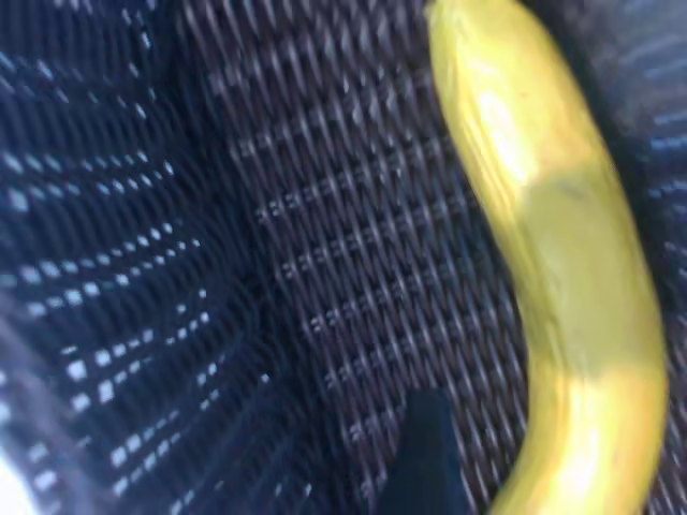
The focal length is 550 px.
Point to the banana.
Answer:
[558, 237]

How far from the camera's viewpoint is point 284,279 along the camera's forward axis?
22.3 centimetres
